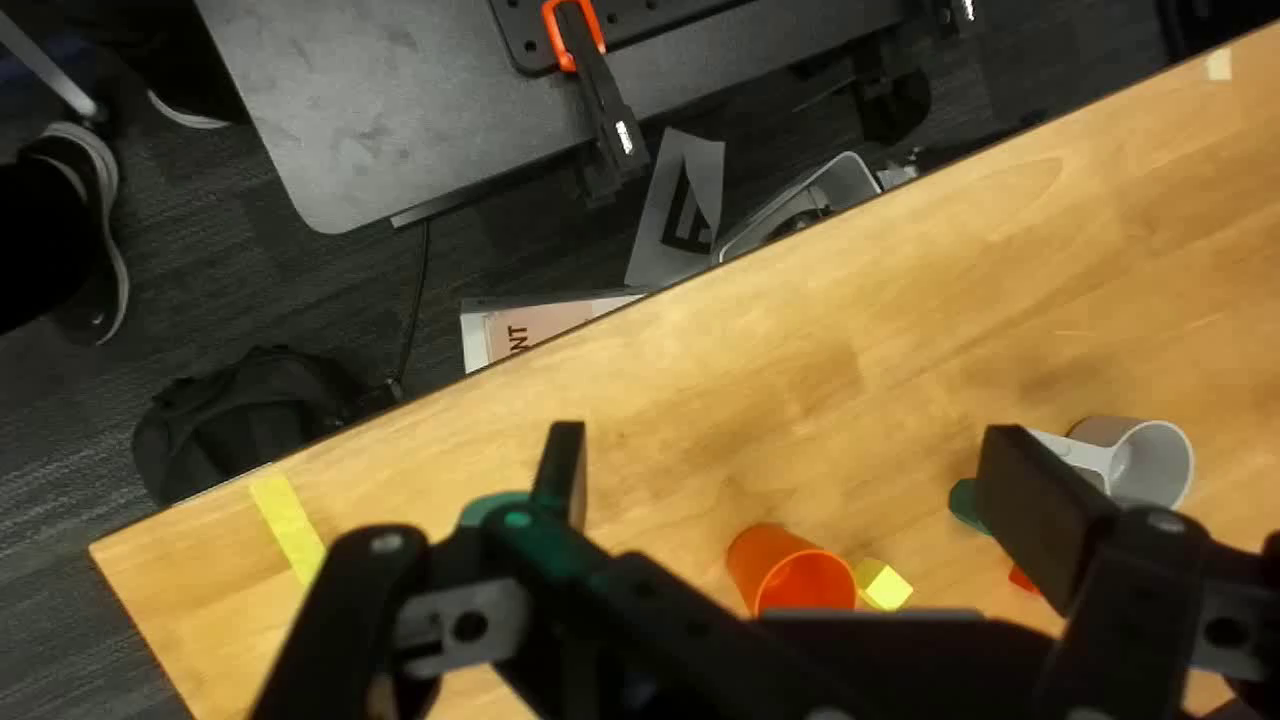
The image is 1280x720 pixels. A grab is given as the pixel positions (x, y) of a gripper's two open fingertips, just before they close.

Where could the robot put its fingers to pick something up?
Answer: [[726, 597], [808, 527]]

